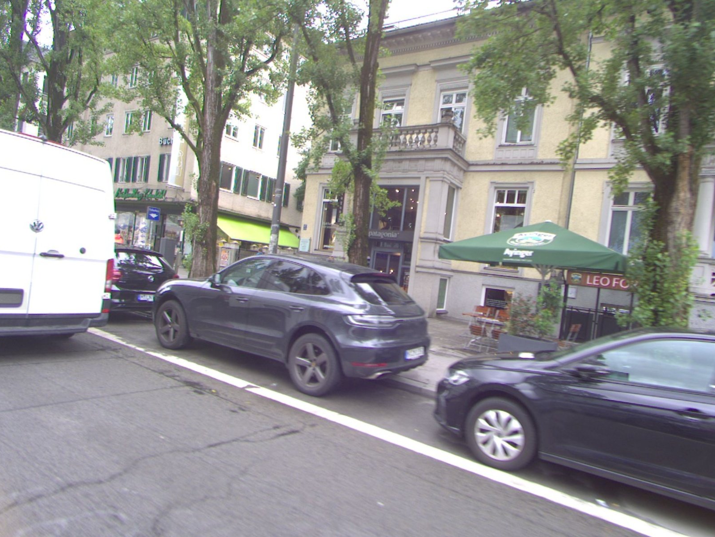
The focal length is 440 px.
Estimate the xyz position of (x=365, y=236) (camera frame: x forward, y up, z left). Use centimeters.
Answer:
(1114, 76, -22)

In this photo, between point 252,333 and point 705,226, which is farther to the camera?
point 705,226

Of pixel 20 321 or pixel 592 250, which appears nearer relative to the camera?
pixel 20 321

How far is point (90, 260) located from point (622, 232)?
46.1 ft

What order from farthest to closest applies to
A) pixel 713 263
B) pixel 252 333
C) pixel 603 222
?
pixel 603 222
pixel 713 263
pixel 252 333

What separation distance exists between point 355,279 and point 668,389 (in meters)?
3.42

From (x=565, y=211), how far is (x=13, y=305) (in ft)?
47.5

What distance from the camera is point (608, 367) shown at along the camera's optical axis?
130 inches

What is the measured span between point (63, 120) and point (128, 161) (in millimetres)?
9019

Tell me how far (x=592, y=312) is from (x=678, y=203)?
707cm

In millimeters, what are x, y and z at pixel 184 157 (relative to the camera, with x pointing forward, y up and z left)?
(26353, 6148, 9954)

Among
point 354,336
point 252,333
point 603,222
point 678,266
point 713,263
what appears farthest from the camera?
point 603,222

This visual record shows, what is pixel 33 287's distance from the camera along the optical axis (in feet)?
17.7

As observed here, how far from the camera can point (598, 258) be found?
24.3ft

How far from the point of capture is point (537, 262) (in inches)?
318

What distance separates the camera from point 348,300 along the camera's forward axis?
207 inches

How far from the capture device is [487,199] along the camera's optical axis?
1593 centimetres

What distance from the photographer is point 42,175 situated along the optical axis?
17.8ft

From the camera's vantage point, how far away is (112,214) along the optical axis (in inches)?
239

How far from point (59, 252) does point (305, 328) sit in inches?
122

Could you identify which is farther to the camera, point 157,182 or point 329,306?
point 157,182

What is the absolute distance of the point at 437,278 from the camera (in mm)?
15347

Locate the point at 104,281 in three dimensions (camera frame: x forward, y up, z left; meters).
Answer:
(6.05, -0.16, 3.33)
